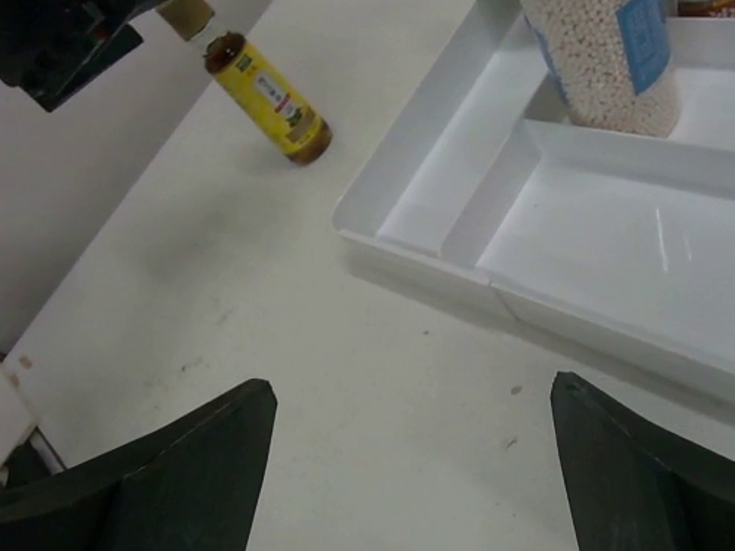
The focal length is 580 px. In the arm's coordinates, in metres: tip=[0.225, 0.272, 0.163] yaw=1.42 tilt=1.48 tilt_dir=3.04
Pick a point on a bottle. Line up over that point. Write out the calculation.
Bottle: at (237, 65)
Spot straight below the gripper: (577, 515)
Gap right in the image: about -0.165 m
Gap up in the image: about 0.308 m
Image right, in the arm's axes = (cos(yaw), sin(yaw)) = (cos(1.42), sin(1.42)) = (0.150, 0.989)
Image up, in the arm's axes = (-sin(yaw), cos(yaw)) = (-0.989, 0.150)
Move = gap right * image right + gap up * image up = -0.165 * (0.150, 0.989) + 0.308 * (-0.989, 0.150) = (-0.329, -0.117) m
Goal = tip + move = (0.225, 0.272) + (-0.329, -0.117) = (-0.104, 0.155) m
Length of the move = sqrt((-0.329)^2 + (-0.117)^2) = 0.349 m
Lined up before the move (within 0.02 m)? 0.349 >= 0.02, so no
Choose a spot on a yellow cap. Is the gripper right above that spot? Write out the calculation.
Yellow cap: at (187, 12)
Spot straight below the gripper: (577, 515)
Gap right in the image: about -0.167 m
Gap up in the image: about 0.309 m
Image right, in the arm's axes = (cos(yaw), sin(yaw)) = (cos(1.42), sin(1.42)) = (0.150, 0.989)
Image up, in the arm's axes = (-sin(yaw), cos(yaw)) = (-0.989, 0.150)
Move = gap right * image right + gap up * image up = -0.167 * (0.150, 0.989) + 0.309 * (-0.989, 0.150) = (-0.331, -0.119) m
Goal = tip + move = (0.225, 0.272) + (-0.331, -0.119) = (-0.106, 0.153) m
Length of the move = sqrt((-0.331)^2 + (-0.119)^2) = 0.352 m
Lined up (within 0.02 m)? 0.352 >= 0.02, so no
